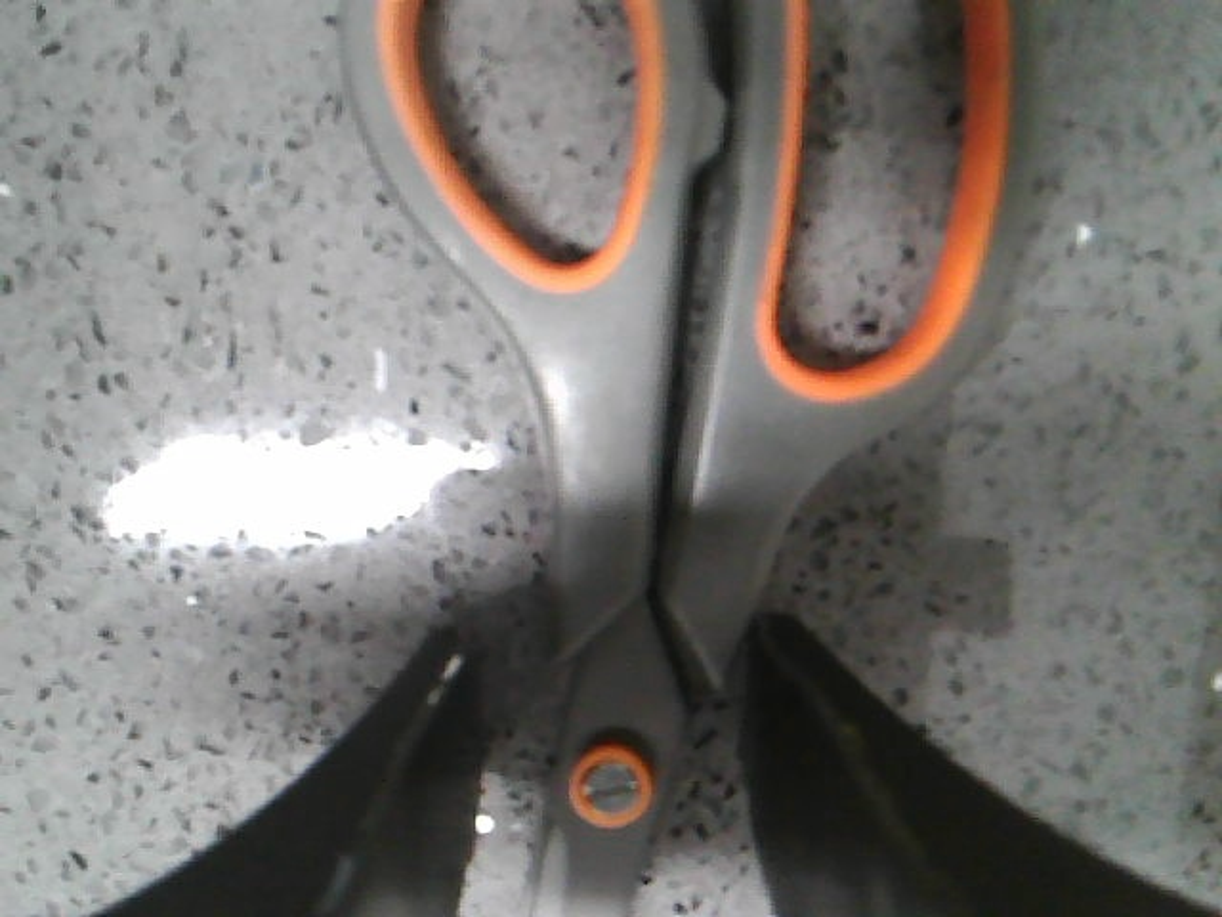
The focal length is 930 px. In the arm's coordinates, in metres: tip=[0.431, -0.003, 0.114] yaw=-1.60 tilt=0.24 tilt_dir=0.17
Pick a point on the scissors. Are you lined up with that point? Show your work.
Scissors: pixel (680, 491)
Going straight down, the gripper lands at: (623, 693)
Offset right in the picture ≈ 0.008 m
Offset up in the picture ≈ 0.026 m
Picture right, in the arm's axes = (cos(yaw), sin(yaw)) = (cos(-1.60), sin(-1.60)) = (-0.029, -1.000)
Picture up, in the arm's axes = (-sin(yaw), cos(yaw)) = (1.000, -0.029)
Move = offset right × picture right + offset up × picture up = 0.008 × (-0.029, -1.000) + 0.026 × (1.000, -0.029) = (0.026, -0.009) m
Goal = tip + move = (0.431, -0.003) + (0.026, -0.009) = (0.457, -0.012) m
Distance to move = √(0.026² + (-0.009)²) = 0.028 m
Lined up (within 0.02 m)? 0.028 ≥ 0.02, so no
